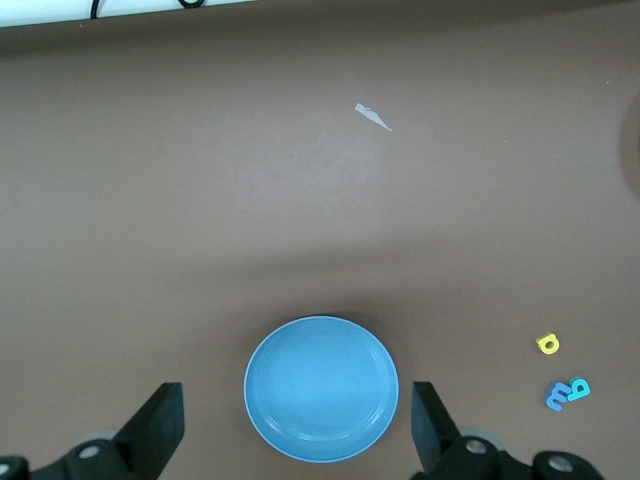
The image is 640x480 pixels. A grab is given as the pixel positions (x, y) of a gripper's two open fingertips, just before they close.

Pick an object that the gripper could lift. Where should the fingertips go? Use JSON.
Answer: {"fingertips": [[303, 300], [314, 348]]}

